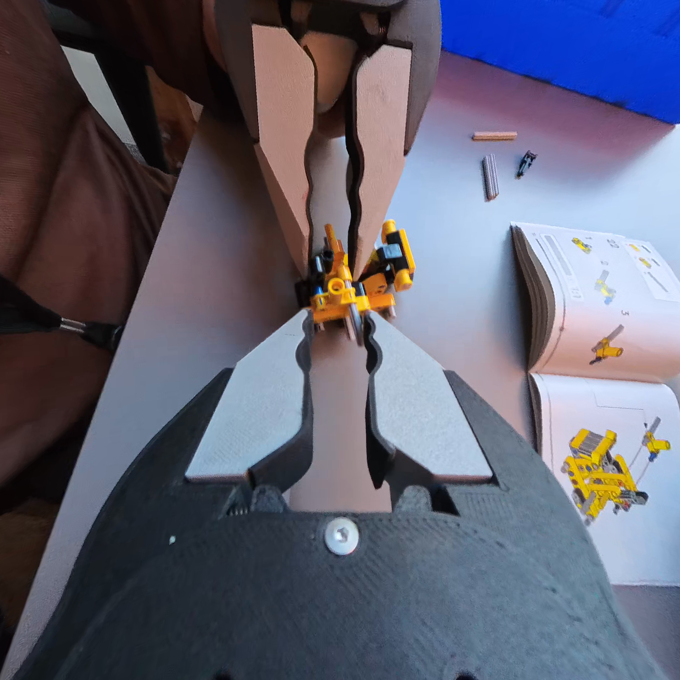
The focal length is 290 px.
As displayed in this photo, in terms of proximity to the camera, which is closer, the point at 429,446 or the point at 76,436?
the point at 429,446

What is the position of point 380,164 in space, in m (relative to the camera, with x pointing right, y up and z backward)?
(0.019, 0.084, -0.137)

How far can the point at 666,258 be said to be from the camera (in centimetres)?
23.1

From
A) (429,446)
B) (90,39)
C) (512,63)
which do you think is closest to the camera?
(429,446)

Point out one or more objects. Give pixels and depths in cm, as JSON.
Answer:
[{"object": "tan axle", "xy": [493, 136], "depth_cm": 24.0}, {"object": "grey axle", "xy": [355, 326], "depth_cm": 14.8}, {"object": "model", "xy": [336, 294], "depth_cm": 14.1}]

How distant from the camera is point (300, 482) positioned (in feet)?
0.528

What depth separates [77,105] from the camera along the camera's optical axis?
20.7 centimetres

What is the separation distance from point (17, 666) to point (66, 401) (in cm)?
14.2

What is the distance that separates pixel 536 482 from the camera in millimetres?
62

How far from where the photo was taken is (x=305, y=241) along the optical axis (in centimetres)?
14.2

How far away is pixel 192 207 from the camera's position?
19.8 cm

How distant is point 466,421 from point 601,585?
3.6cm

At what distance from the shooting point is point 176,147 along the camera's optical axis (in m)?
0.928

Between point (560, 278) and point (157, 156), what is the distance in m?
0.577

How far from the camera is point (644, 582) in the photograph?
16.4cm

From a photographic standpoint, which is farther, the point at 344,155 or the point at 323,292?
the point at 344,155

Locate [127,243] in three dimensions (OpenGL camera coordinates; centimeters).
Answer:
(-17.3, 7.8, -23.2)

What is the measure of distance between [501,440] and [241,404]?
0.070 metres
